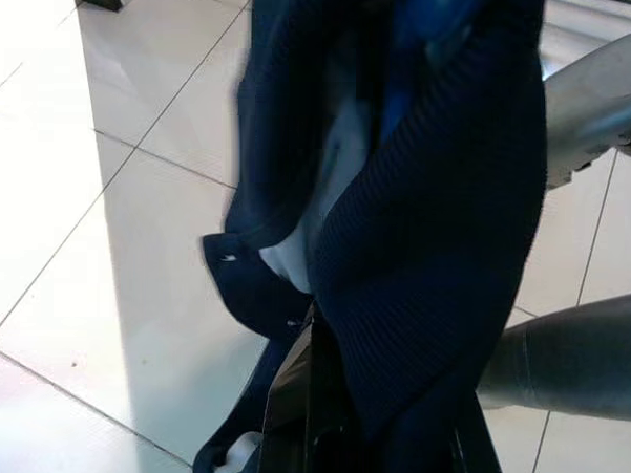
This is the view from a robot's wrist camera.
* **camera proximity point (x=69, y=213) vs point (x=450, y=305):** point (x=450, y=305)
* **proximity winner point (x=288, y=142) vs point (x=80, y=347):** point (x=288, y=142)
* **point (x=80, y=347) → point (x=103, y=229) length:** 26.0 cm
* **point (x=547, y=425) distance to camera:** 77.4 cm
* **camera range to point (x=103, y=229):** 96.3 cm
* **estimated 3D distance, point (x=69, y=213) to point (x=288, y=142):** 105.7 cm
